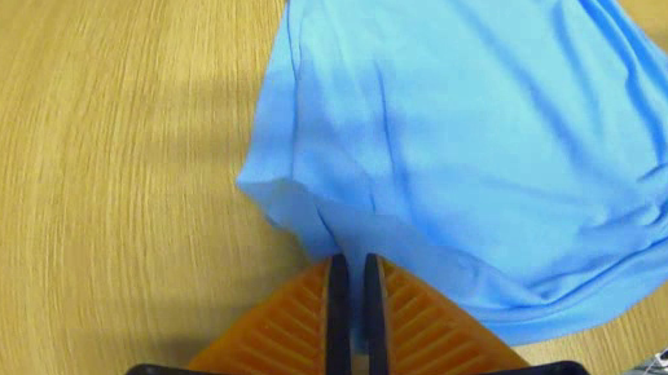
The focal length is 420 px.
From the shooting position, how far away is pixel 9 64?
262mm

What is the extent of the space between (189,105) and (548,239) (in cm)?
22.8

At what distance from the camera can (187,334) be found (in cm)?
19.0

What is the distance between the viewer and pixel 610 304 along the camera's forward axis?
0.18 meters

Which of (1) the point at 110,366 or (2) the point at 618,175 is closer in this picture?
(1) the point at 110,366

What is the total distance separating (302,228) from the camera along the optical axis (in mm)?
199

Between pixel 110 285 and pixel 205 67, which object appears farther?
pixel 205 67

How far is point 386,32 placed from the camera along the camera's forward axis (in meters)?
0.27

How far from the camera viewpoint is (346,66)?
0.25m

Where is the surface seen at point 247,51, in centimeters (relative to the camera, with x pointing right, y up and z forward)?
(-6.0, 10.4, 26.4)

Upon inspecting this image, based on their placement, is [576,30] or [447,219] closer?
[447,219]

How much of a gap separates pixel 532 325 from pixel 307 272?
0.384 ft

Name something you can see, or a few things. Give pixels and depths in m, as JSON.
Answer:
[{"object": "rounded wooden table", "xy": [70, 142], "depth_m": 0.233}]

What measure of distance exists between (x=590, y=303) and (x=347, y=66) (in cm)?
21.5

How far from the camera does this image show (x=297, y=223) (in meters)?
0.20

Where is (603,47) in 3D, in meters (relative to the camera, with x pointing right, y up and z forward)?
(0.209, 0.111, 0.252)

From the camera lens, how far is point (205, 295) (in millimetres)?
199

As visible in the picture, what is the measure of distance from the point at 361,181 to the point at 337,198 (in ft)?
0.06
